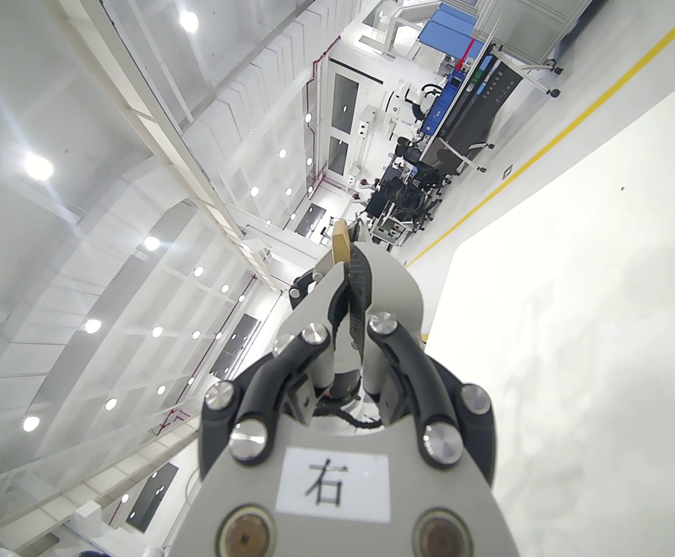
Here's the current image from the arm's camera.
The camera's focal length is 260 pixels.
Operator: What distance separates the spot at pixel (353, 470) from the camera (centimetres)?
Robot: Roughly 6.6 centimetres
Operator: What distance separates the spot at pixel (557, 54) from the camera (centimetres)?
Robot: Roughly 218.5 centimetres
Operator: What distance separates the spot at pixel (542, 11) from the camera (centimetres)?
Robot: Roughly 183.1 centimetres
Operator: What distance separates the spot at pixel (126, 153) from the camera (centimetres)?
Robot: Roughly 343.8 centimetres
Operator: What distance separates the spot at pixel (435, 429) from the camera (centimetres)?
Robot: Roughly 7.3 centimetres
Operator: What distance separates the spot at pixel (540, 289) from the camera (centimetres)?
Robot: Roughly 34.8 centimetres
